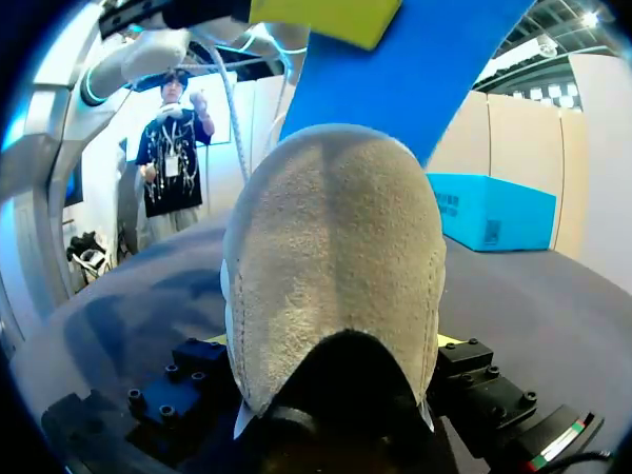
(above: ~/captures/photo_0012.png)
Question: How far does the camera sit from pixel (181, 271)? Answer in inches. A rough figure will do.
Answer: Pixel (181, 271) sits about 10 in away.

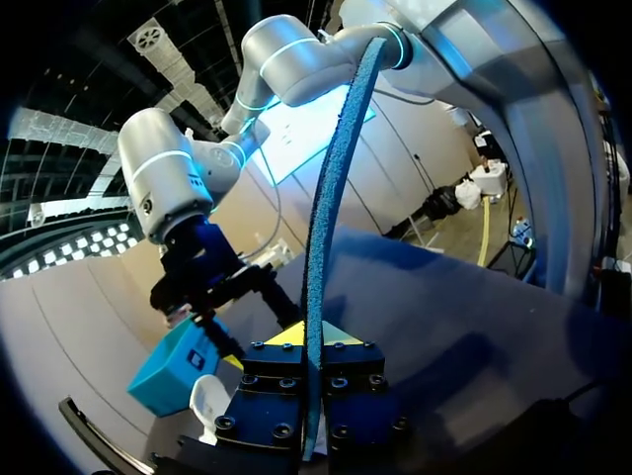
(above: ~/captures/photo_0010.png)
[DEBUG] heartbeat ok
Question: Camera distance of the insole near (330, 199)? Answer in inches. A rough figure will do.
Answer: Approximately 3 in.

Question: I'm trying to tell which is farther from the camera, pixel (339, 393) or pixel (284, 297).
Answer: Pixel (284, 297), by depth.

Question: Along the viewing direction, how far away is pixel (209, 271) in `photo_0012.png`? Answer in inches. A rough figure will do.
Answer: It's roughly 10 in from the lens.

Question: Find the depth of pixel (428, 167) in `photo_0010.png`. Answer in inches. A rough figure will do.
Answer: 82 in.

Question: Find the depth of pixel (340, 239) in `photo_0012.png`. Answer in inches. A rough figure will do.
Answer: I'd estimate 2 in.

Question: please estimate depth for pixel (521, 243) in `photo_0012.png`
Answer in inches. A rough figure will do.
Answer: Roughly 13 in.

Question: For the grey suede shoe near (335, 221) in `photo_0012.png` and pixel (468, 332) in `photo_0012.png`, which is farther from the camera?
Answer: Probably pixel (468, 332) in `photo_0012.png`.

